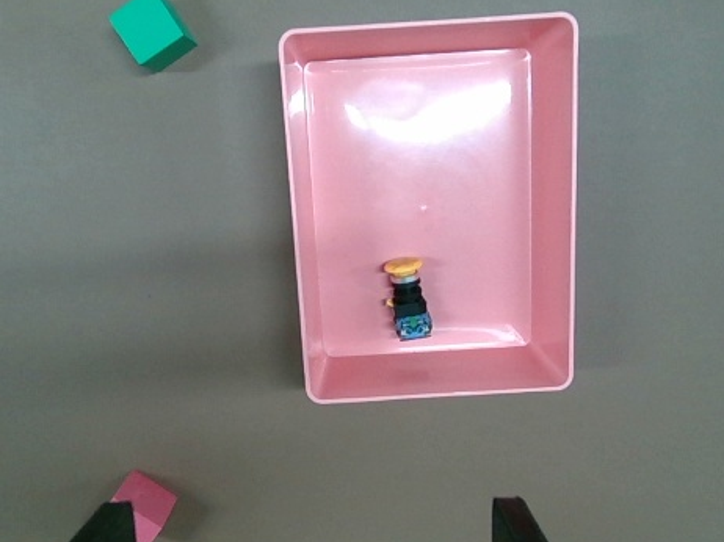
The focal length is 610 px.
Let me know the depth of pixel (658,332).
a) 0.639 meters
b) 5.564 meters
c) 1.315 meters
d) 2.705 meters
a)
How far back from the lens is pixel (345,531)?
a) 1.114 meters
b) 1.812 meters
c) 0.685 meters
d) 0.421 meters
c)
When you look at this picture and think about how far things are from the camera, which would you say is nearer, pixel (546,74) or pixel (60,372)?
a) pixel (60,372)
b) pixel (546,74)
b)
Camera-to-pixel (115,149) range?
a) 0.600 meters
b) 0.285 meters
a)
